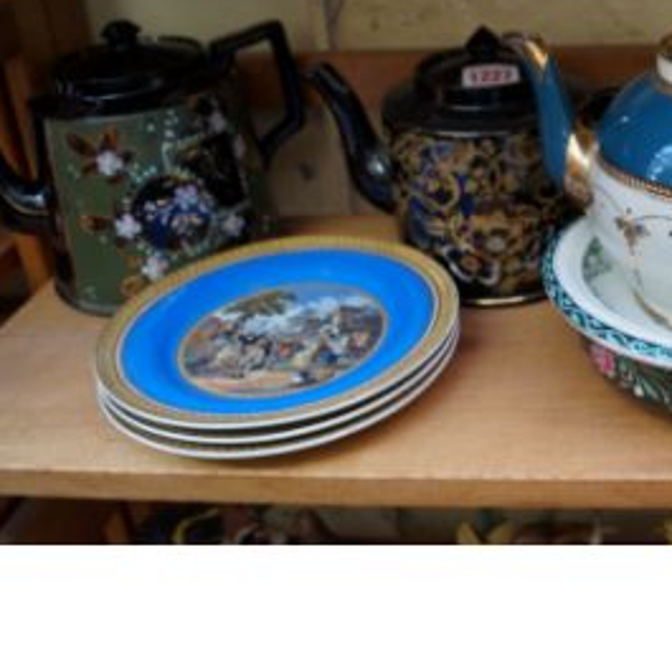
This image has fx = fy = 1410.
[request] From end to end, how long is the plate with blue border located at (277, 333), in mm? Reply in plain English.
[reply] About 232 millimetres.
[request] Please report the distance between the lens and the plate with blue border located at (277, 333). Use mm. Reply in plain English.
[reply] The camera is 903 millimetres from the plate with blue border located at (277, 333).
